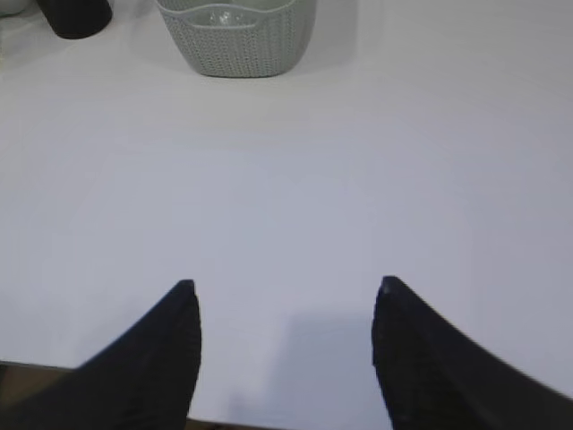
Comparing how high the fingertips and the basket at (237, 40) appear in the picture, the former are lower.
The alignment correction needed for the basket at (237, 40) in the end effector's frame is 1.6 inches left and 1.3 inches up.
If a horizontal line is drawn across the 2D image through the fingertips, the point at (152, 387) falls below it.
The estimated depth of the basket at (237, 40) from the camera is 17.6 inches.
